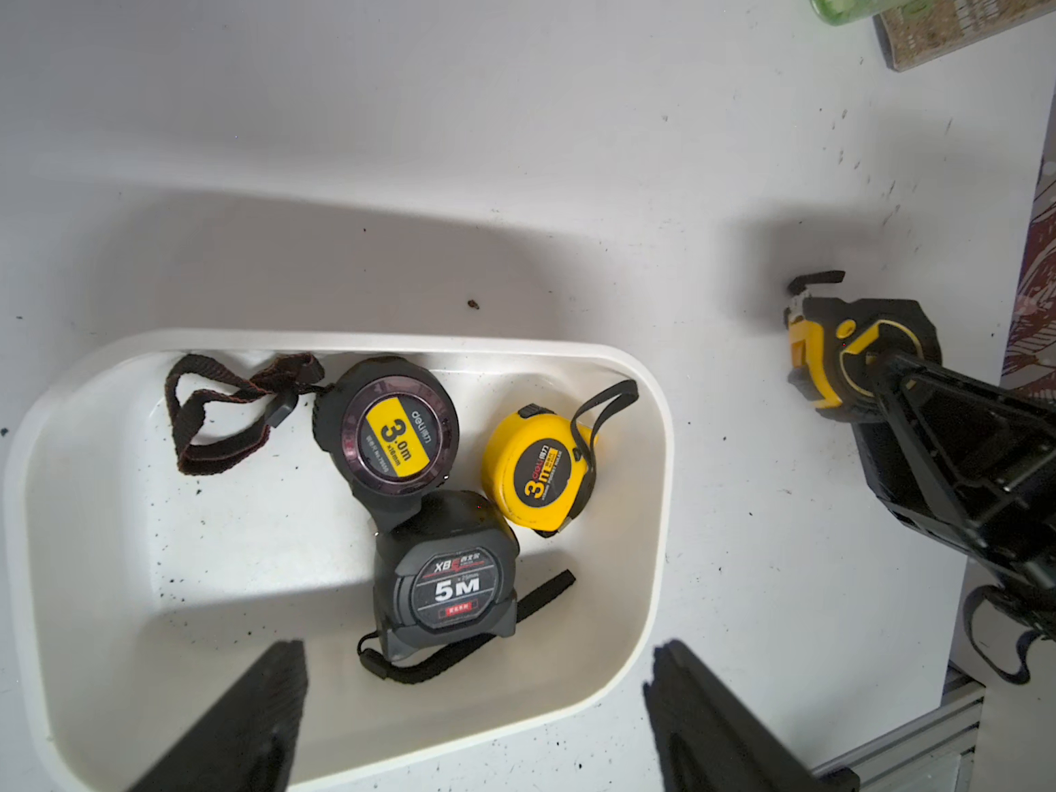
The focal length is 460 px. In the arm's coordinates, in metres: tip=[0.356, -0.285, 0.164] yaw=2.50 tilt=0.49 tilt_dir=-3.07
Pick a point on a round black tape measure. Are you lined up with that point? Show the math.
Round black tape measure: at (389, 438)
Where the gripper would land: (382, 485)
Gap right in the picture ≈ 0.003 m
Gap up in the picture ≈ 0.020 m
Picture right, in the arm's axes = (cos(yaw), sin(yaw)) = (cos(2.50), sin(2.50)) = (-0.801, 0.598)
Picture up, in the arm's axes = (-sin(yaw), cos(yaw)) = (-0.598, -0.801)
Move = gap right × picture right + gap up × picture up = 0.003 × (-0.801, 0.598) + 0.020 × (-0.598, -0.801) = (-0.014, -0.014) m
Goal = tip + move = (0.356, -0.285) + (-0.014, -0.014) = (0.342, -0.299) m
Distance to move = √((-0.014)² + (-0.014)²) = 0.01980 m
Lined up (within 0.02 m)? 0.01980 < 0.02, so yes
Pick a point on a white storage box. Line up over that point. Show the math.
White storage box: at (150, 536)
Where the gripper would land: (382, 485)
Gap right in the picture ≈ -0.095 m
Gap up in the picture ≈ -0.022 m
Picture right, in the arm's axes = (cos(yaw), sin(yaw)) = (cos(2.50), sin(2.50)) = (-0.801, 0.598)
Picture up, in the arm's axes = (-sin(yaw), cos(yaw)) = (-0.598, -0.801)
Move = gap right × picture right + gap up × picture up = -0.095 × (-0.801, 0.598) + (-0.022) × (-0.598, -0.801) = (0.089, -0.039) m
Goal = tip + move = (0.356, -0.285) + (0.089, -0.039) = (0.445, -0.324) m
Distance to move = √(0.089² + (-0.039)²) = 0.097 m
Lined up before the move (within 0.02 m)? 0.097 ≥ 0.02, so no
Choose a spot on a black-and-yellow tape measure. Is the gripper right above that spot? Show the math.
Black-and-yellow tape measure: at (837, 353)
Where the gripper would land: (382, 485)
Gap right in the picture ≈ 0.241 m
Gap up in the picture ≈ 0.049 m
Picture right, in the arm's axes = (cos(yaw), sin(yaw)) = (cos(2.50), sin(2.50)) = (-0.801, 0.598)
Picture up, in the arm's axes = (-sin(yaw), cos(yaw)) = (-0.598, -0.801)
Move = gap right × picture right + gap up × picture up = 0.241 × (-0.801, 0.598) + 0.049 × (-0.598, -0.801) = (-0.222, 0.105) m
Goal = tip + move = (0.356, -0.285) + (-0.222, 0.105) = (0.134, -0.180) m
Distance to move = √((-0.222)² + 0.105²) = 0.246 m
Lined up (within 0.02 m)? 0.246 ≥ 0.02, so no
